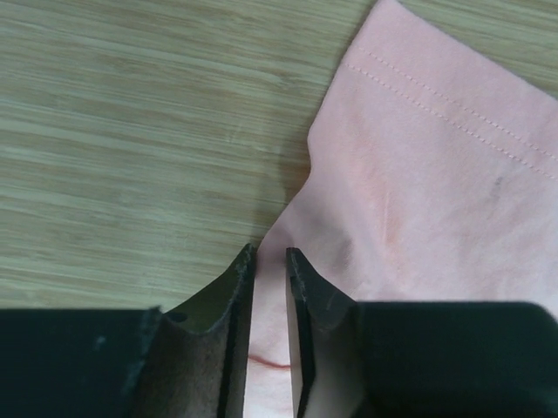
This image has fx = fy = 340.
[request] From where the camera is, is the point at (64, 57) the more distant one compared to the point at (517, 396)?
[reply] Yes.
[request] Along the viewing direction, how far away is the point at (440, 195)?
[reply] 14.5 cm.
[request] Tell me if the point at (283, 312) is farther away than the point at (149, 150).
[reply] Yes.
